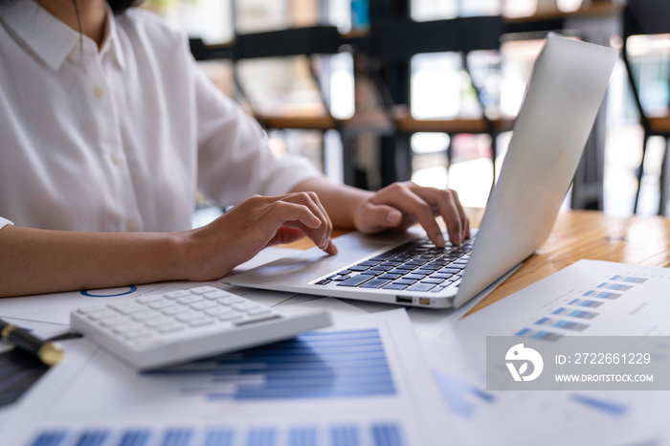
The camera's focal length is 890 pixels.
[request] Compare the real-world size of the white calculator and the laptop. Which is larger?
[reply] The laptop
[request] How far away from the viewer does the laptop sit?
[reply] Approx. 63.7 centimeters
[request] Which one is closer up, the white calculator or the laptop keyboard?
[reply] The white calculator
